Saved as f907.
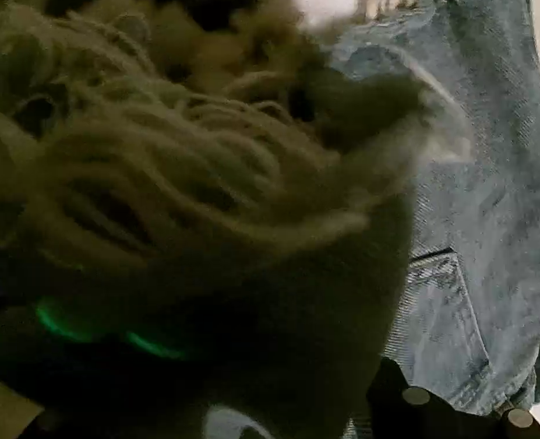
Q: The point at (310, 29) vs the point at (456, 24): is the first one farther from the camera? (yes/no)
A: No
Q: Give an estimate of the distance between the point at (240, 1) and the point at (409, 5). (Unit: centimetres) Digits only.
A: 9.9
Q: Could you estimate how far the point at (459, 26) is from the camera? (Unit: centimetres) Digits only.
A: 16.9
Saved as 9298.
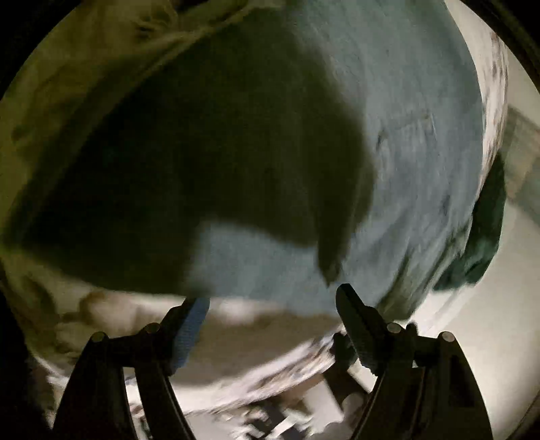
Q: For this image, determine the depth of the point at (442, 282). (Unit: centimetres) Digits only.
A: 110.1
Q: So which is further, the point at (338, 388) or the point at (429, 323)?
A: point at (429, 323)
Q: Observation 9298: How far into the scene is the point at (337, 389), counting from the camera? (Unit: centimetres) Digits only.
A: 20.8
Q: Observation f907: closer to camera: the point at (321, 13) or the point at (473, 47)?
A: point at (321, 13)
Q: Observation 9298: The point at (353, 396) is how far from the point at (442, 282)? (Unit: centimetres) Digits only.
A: 150.3
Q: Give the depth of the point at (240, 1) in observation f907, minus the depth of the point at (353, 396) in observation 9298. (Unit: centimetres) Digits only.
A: -7.2
